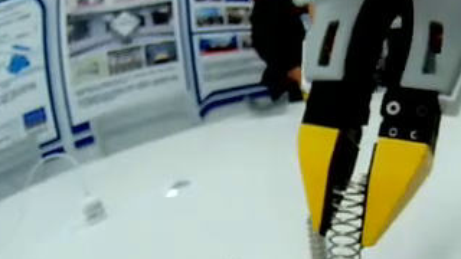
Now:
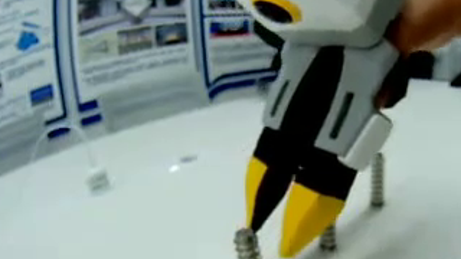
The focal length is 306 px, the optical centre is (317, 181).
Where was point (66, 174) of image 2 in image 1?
[62, 201]
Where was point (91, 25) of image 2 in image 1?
[81, 46]
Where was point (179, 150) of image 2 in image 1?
[172, 174]
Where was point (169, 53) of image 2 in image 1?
[159, 73]
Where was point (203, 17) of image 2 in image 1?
[192, 35]
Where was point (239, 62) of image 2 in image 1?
[229, 78]
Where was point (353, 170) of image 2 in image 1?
moved
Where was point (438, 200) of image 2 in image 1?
[432, 214]
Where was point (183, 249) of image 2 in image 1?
out of view
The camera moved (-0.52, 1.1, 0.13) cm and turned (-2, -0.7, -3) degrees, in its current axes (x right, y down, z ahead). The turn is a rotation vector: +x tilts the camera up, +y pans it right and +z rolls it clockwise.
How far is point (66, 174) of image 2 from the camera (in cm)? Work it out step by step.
Match in image 1: (62, 201)
Lens distortion: too large to triangulate
Depth by eye ≈ 49.0 cm
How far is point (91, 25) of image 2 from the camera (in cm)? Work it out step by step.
Match in image 1: (81, 46)
Lens distortion: too large to triangulate
Depth by eye ≈ 140.5 cm
